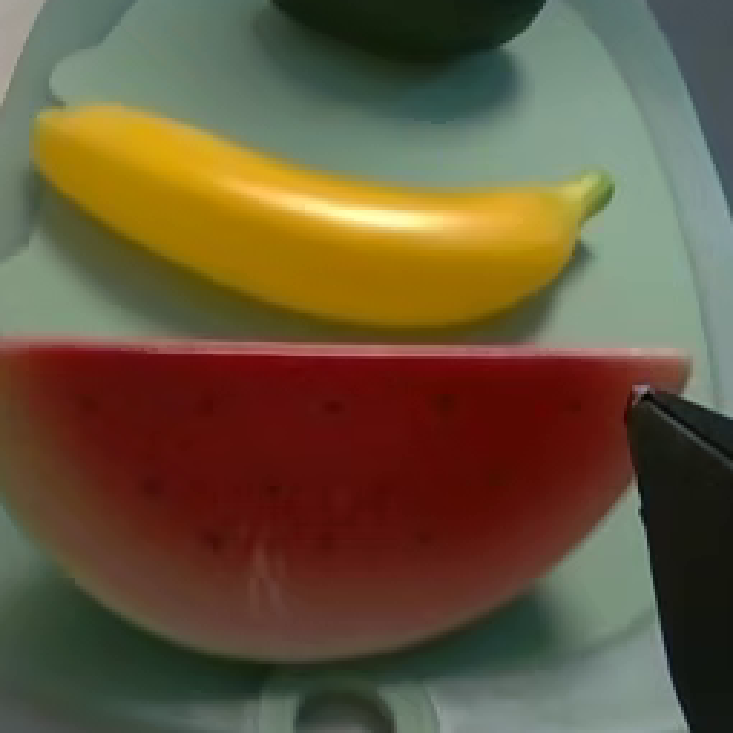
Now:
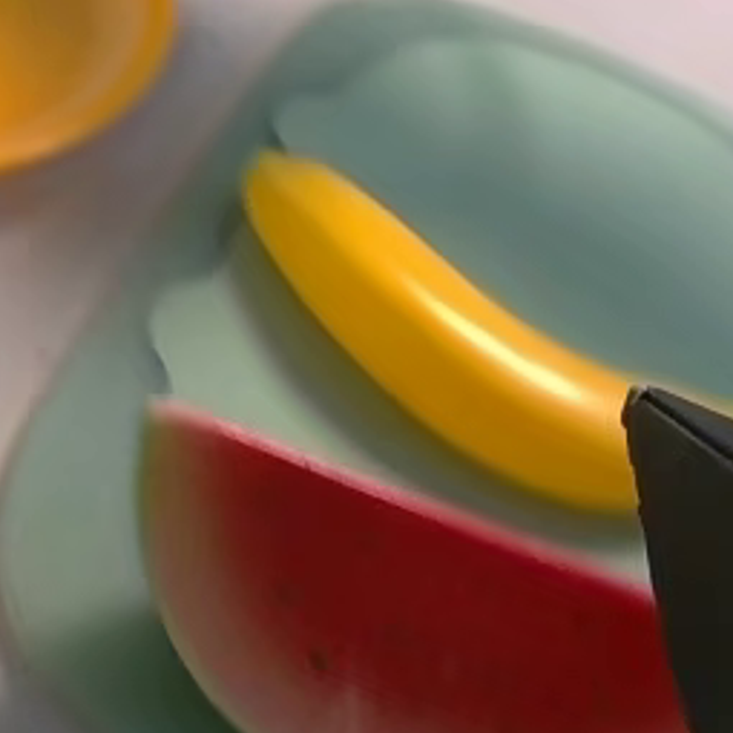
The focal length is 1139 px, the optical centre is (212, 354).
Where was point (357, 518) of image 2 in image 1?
[184, 376]
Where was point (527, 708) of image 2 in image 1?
[425, 504]
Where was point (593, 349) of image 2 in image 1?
[415, 179]
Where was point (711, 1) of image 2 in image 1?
out of view
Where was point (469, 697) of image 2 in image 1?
[366, 514]
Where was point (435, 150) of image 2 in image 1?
[217, 60]
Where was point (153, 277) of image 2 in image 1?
out of view
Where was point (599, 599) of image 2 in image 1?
[446, 368]
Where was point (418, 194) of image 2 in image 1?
[211, 103]
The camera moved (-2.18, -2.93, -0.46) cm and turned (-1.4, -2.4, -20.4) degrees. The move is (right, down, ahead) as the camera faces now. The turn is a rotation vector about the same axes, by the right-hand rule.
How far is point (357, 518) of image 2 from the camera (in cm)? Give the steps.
Match in image 1: (184, 376)
Lens distortion: small
With the camera's turn undone = (184, 376) rotated by (1.4, 2.4, 20.4) degrees = (230, 346)
Shift in y = 346 - 518 = -172 px
Pixels from centre = 346 - 354 = -8 px
Depth = (focal length * move down - pixels from centre * move ahead) / shift = (1139 * (-2.93) - (-8) * (-0.46)) / (-172) = (-3337.27 - 3.68) / (-172) = -3340.95 / (-172) = 19.4 cm
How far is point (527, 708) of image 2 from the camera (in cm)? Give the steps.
Match in image 1: (425, 504)
Lens distortion: small
With the camera's turn undone = (425, 504) rotated by (1.4, 2.4, 20.4) degrees = (412, 551)
Shift in y = 551 - 708 = -157 px
Pixels from centre = 551 - 354 = 197 px
Depth = (focal length * move down - pixels from centre * move ahead) / shift = (1139 * (-2.93) - 197 * (-0.46)) / (-157) = (-3337.27 - (-90.62)) / (-157) = -3246.65 / (-157) = 20.7 cm
